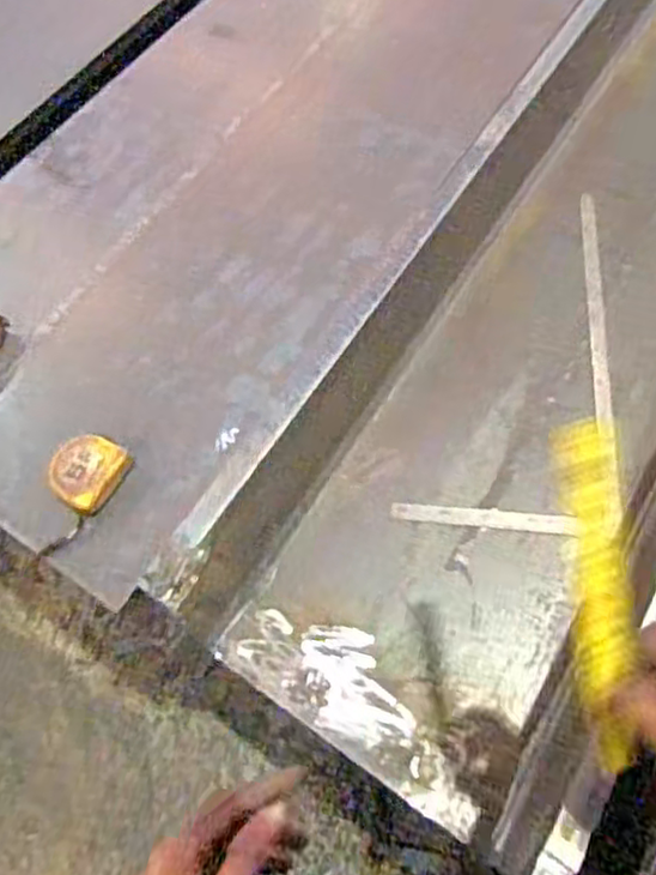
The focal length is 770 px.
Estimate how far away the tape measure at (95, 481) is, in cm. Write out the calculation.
Endpoints: (108, 438), (63, 504)
Real size ≈ 7.8 cm
Apparent size = √((108 - 63)² + (504 - 438)²) = 80 px
Depth = focal length · real size / apparent size = 770 · 7.8 / 80 = 75.1 cm
